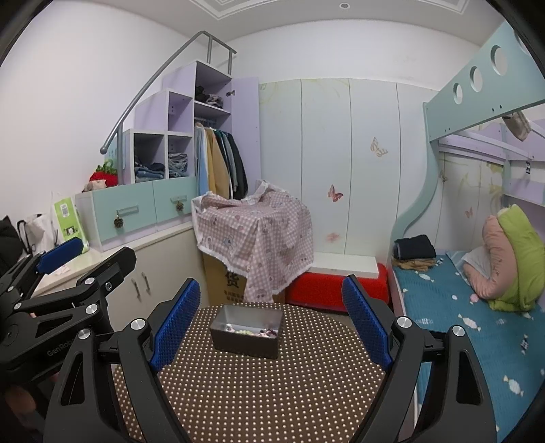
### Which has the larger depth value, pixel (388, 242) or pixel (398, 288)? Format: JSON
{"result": "pixel (388, 242)"}

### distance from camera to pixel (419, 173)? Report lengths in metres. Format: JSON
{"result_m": 1.29}

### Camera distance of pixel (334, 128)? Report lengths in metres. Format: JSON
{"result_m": 1.47}

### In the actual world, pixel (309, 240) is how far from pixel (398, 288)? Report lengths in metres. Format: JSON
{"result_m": 0.76}

